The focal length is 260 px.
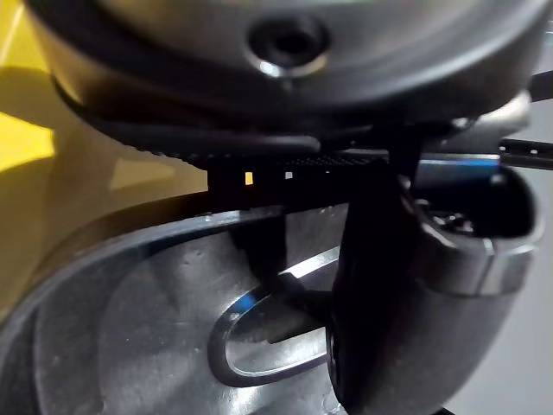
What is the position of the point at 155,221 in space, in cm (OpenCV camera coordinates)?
(-3.2, 0.0, 6.3)

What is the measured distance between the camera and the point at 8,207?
9.3cm

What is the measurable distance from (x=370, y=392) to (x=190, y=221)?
63mm

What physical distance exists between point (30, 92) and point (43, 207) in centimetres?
4.2

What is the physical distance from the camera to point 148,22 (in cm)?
4.0

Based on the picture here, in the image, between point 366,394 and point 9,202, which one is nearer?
point 366,394

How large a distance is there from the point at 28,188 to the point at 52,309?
5.3 centimetres

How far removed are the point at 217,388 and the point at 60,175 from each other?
0.116 meters

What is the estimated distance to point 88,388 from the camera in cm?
9.1

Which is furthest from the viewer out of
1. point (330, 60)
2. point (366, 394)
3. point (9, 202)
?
point (9, 202)

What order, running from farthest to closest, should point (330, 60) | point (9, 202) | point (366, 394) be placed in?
point (9, 202) > point (366, 394) > point (330, 60)

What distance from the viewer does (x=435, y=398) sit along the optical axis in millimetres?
65

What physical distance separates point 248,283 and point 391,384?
5.7cm

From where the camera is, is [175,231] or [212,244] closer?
[175,231]

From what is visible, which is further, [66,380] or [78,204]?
[78,204]

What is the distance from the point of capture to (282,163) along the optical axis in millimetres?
71

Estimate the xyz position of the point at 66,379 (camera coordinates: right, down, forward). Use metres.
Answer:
(-0.072, 0.051, 0.082)

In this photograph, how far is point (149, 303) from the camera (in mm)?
89

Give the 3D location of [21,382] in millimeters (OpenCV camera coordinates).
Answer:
(-73, 44, 68)

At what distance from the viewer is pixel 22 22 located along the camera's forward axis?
84 mm

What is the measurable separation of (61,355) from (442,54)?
0.405ft

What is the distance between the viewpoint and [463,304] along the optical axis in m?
0.049

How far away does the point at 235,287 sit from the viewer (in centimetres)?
10.0
